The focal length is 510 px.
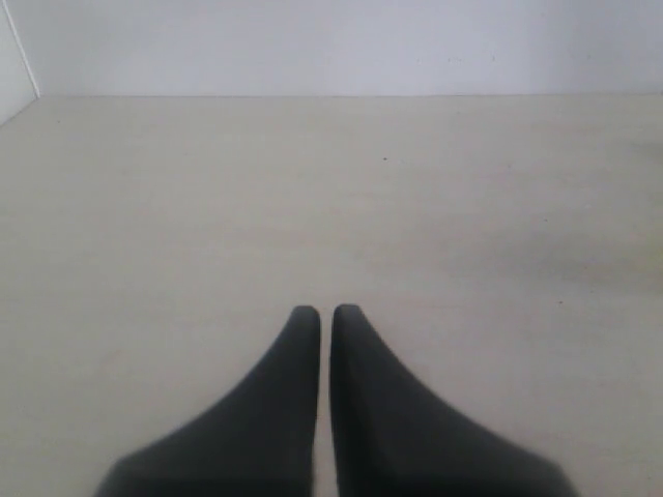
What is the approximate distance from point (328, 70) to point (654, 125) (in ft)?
1.263

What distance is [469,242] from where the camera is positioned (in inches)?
16.53

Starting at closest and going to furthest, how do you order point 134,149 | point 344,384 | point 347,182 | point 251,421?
point 251,421
point 344,384
point 347,182
point 134,149

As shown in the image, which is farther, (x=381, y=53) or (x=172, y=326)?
(x=381, y=53)

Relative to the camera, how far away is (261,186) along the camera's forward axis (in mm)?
505

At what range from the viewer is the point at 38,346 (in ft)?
1.139

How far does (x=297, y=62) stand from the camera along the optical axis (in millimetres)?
657

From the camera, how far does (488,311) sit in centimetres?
35.7

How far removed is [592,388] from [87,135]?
22.79 inches

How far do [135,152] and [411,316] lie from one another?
0.378 meters

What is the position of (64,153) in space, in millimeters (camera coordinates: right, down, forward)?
(-296, -81, 576)

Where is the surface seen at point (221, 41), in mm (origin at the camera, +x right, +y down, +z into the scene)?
(-137, -232, 648)

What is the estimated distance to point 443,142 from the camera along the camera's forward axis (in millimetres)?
566

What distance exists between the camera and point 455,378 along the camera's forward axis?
31.3 centimetres

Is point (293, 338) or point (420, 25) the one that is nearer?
point (293, 338)

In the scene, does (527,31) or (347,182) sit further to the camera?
(527,31)

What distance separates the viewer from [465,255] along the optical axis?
0.407 m

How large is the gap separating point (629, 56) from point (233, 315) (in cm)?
57.3

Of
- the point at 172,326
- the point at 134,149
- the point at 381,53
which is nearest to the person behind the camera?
the point at 172,326

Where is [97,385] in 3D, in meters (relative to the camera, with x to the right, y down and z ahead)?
(-0.144, 0.099, 0.319)

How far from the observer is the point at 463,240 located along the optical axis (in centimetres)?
42.3

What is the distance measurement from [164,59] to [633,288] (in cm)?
58.6
